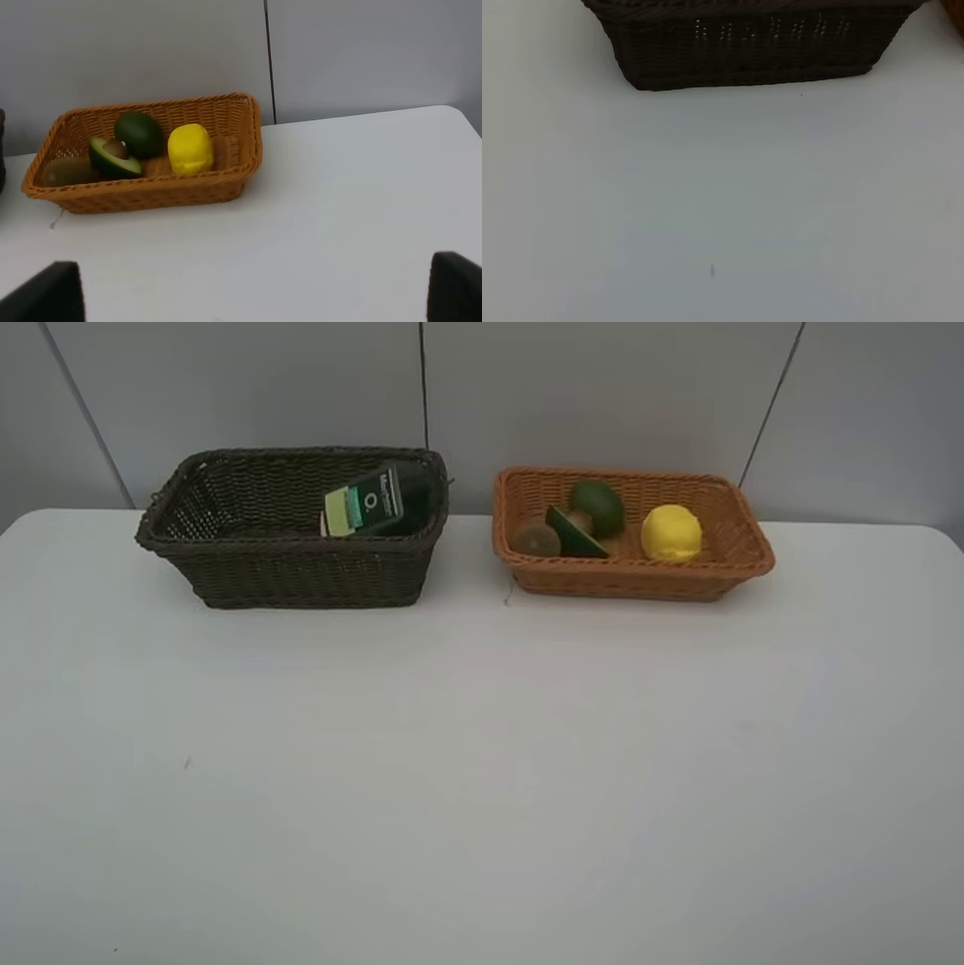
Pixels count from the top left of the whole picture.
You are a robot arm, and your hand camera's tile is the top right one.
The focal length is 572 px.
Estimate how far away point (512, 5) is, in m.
0.600
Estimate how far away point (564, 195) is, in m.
0.456
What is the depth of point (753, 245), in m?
0.427
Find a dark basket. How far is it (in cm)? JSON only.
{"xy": [753, 45], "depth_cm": 48.5}
